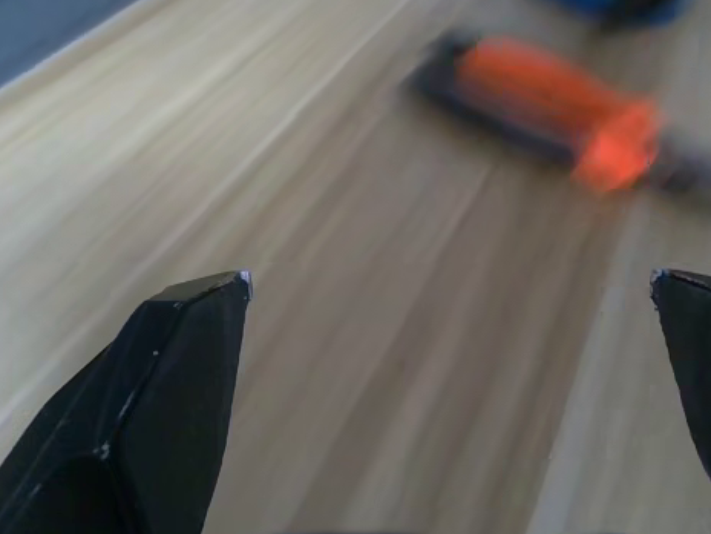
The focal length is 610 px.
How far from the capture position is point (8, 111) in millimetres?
242

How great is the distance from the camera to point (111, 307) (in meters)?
0.197

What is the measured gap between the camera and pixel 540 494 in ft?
0.575

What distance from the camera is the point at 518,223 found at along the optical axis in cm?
23.2

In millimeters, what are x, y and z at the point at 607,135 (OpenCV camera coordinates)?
(104, -54, 241)

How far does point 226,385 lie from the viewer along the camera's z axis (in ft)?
0.304

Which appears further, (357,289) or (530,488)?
(357,289)

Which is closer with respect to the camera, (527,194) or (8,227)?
(8,227)

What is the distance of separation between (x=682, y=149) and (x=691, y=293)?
20.9 cm

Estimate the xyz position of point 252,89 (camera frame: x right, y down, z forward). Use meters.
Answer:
(-0.045, -0.077, 0.263)

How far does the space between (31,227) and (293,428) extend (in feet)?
0.377

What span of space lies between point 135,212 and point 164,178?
0.72 inches

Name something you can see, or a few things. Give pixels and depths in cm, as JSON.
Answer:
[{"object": "pliers", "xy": [557, 106], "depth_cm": 25.2}]

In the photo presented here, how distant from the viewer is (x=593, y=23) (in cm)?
32.5

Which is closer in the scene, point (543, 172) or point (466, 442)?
point (466, 442)

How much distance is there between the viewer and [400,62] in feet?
0.933

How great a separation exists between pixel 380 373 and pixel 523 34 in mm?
214

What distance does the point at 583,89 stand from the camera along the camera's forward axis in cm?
25.2
